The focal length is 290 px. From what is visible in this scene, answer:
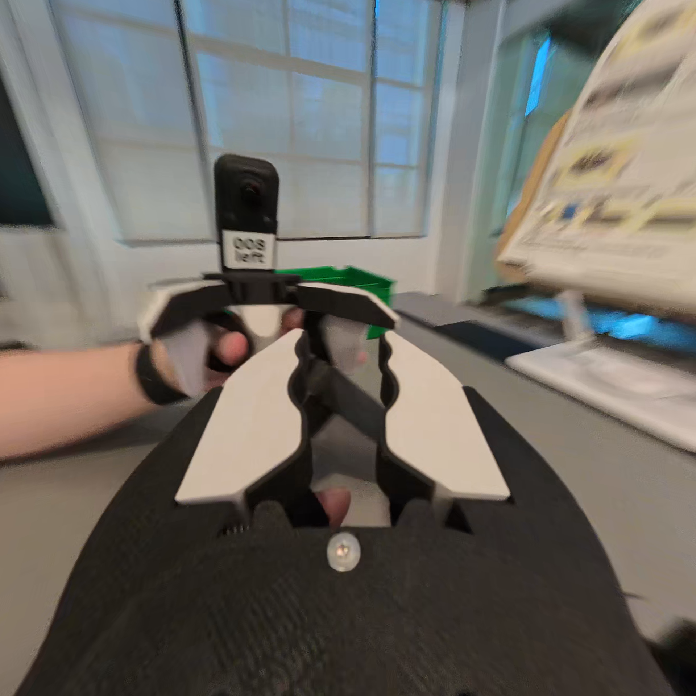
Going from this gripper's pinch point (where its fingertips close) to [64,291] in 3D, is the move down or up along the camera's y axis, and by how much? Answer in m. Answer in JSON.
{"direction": "up", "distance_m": 0.397}

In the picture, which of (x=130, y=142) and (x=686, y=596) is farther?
(x=130, y=142)

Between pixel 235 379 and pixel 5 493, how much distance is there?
300 millimetres

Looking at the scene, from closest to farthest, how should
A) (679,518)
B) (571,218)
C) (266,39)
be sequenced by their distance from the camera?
(679,518)
(571,218)
(266,39)

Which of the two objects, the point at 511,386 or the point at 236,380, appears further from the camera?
the point at 511,386

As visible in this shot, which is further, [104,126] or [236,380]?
[104,126]

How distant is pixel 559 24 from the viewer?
2.886 m

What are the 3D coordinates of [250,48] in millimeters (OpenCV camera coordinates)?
(-747, -2300, 2242)

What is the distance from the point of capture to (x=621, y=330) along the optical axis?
2579 mm

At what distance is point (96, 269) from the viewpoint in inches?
87.95

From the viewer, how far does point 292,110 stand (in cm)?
250.1

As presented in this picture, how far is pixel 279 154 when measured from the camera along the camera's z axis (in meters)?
2.573

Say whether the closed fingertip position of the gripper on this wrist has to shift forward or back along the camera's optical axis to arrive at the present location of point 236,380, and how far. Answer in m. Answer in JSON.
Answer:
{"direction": "back", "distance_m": 0.049}

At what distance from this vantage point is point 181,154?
2.291 metres

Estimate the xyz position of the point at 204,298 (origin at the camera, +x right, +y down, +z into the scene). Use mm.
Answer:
(-77, -26, 156)

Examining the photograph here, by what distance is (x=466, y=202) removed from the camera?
10.176 feet

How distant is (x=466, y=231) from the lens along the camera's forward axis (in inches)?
124.72

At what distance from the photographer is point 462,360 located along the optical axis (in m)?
0.447

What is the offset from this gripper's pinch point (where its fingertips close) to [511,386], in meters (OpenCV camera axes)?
(0.214, 0.056, 0.234)

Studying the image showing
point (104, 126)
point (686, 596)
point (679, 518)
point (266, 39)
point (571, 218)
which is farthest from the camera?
point (266, 39)

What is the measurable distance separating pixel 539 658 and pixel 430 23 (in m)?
4.122

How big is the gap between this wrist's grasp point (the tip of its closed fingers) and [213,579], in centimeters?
11.0

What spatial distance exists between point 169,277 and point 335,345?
9.186 feet

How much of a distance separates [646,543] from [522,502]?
0.230 metres

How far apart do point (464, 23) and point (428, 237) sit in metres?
1.907

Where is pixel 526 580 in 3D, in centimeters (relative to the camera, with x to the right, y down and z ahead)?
(2.8, 3.7, 4.7)

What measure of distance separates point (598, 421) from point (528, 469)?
334 mm
